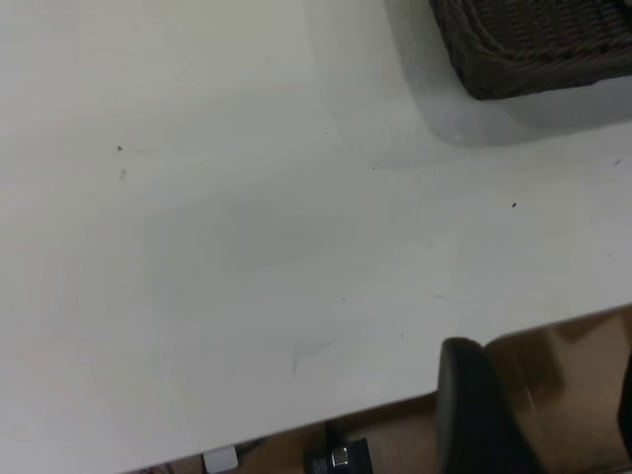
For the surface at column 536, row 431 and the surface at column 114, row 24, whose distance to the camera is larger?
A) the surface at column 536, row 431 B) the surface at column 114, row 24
A)
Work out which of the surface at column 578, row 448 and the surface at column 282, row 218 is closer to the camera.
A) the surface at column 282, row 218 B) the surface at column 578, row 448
A)
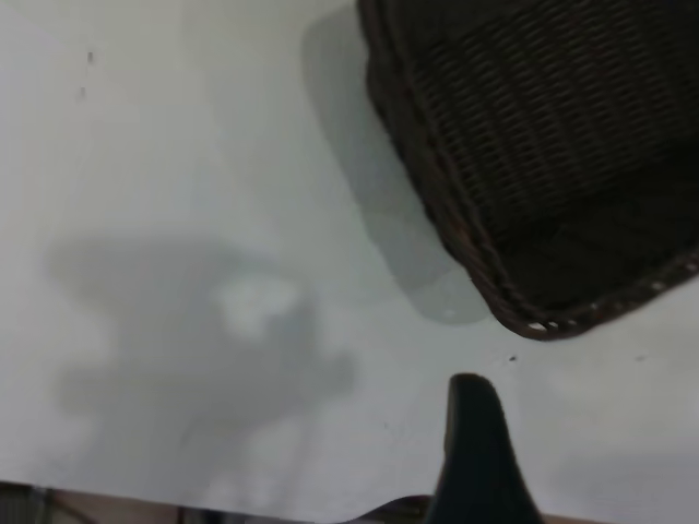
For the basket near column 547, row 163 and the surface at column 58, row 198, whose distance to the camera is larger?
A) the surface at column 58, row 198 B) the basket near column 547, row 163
B)
